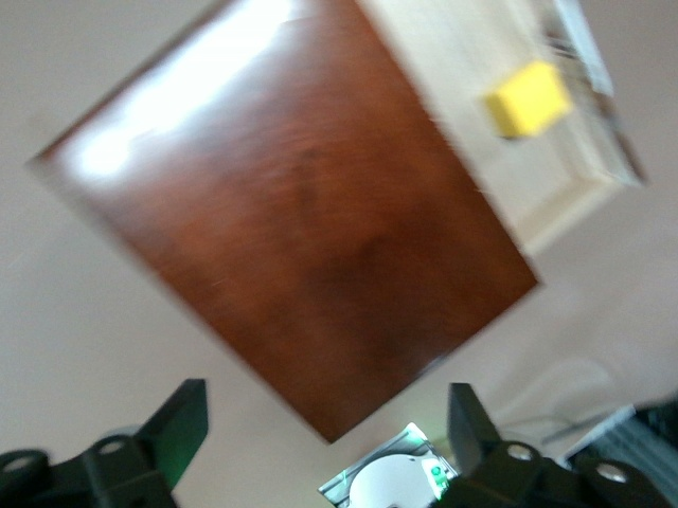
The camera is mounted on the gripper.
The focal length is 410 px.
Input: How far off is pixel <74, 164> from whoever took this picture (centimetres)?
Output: Depth: 29.1 centimetres.
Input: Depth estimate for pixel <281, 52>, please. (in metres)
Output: Estimated at 0.293 metres.
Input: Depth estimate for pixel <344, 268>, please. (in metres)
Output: 0.349 metres, roughly.
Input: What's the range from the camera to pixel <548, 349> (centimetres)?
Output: The depth is 66.2 centimetres.
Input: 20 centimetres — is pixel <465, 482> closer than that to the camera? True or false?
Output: True.
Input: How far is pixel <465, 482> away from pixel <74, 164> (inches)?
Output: 12.6 inches or so.
